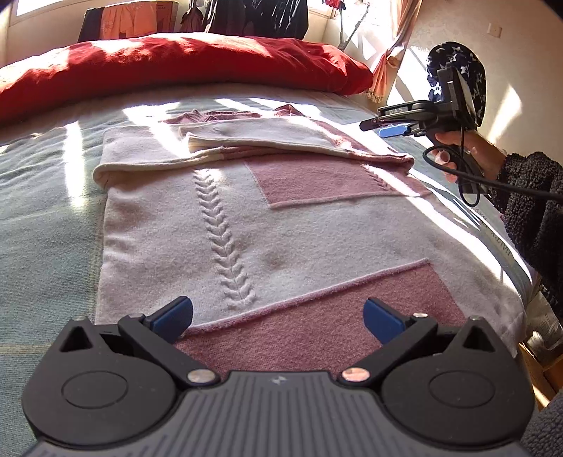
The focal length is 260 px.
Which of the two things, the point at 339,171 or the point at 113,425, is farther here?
the point at 339,171

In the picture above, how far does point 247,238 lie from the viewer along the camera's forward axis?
212 millimetres

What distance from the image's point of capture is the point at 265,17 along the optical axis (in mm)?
1530

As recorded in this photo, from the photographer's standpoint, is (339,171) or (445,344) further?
(339,171)

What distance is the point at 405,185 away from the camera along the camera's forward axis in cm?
35.6

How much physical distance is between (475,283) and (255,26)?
225.1 cm

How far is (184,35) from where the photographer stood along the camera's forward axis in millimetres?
604

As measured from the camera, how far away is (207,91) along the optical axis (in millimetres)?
550

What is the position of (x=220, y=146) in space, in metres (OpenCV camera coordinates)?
(-0.070, -0.110, 0.299)

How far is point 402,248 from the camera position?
0.801ft

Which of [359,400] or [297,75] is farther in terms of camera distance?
[297,75]

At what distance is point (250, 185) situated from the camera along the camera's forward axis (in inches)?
10.30

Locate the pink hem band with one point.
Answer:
(316, 327)

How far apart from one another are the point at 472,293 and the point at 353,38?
8.323 feet

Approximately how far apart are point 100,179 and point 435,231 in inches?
15.19

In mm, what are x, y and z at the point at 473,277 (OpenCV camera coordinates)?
(231, 47, 246)

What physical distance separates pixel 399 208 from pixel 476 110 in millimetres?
1055

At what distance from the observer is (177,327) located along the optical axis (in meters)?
0.116
